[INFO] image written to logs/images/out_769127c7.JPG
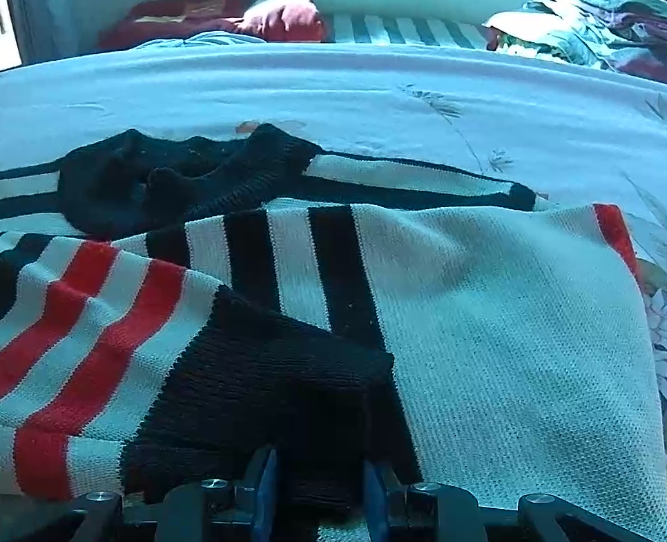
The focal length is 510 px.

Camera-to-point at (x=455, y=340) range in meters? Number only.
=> 0.189
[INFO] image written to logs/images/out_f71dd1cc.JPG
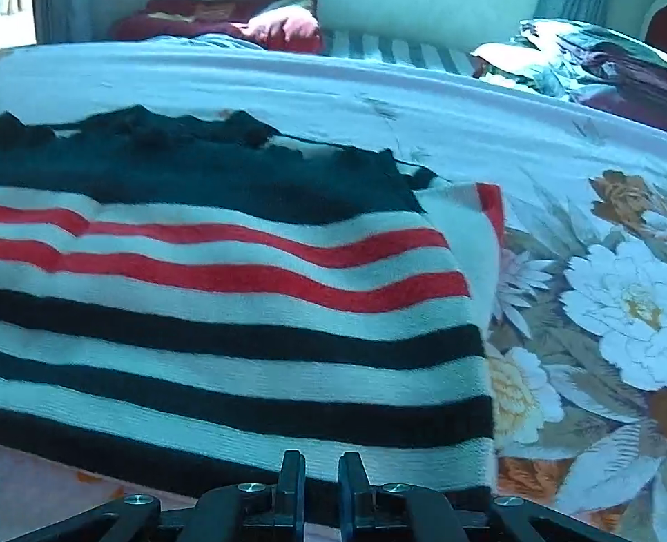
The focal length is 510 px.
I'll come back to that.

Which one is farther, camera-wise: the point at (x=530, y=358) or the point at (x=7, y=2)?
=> point at (x=7, y=2)
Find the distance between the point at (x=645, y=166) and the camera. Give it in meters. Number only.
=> 0.462
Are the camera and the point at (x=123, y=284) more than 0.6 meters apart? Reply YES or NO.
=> NO
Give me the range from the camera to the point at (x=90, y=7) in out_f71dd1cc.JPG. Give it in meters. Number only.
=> 1.673
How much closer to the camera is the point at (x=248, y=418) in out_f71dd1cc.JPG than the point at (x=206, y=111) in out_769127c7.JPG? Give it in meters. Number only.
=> 0.163
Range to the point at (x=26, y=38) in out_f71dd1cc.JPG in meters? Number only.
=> 2.482
